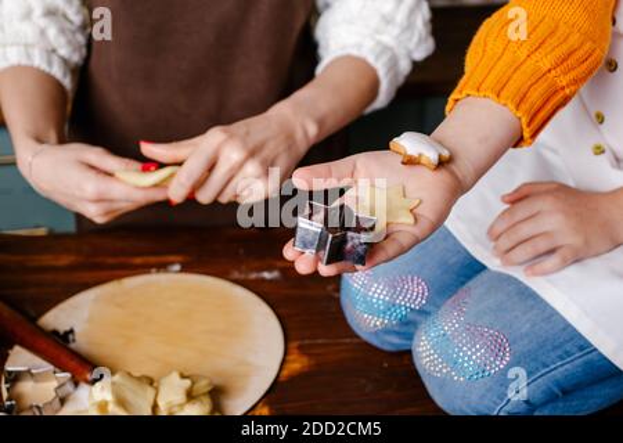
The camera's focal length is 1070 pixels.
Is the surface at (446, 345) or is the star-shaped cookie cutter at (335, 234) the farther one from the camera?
surface at (446, 345)
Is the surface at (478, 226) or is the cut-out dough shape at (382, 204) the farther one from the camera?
surface at (478, 226)
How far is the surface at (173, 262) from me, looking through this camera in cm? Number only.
119
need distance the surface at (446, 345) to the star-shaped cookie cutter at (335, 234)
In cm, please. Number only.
25
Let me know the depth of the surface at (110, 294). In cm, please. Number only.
113
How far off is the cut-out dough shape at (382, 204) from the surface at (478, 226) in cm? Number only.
22
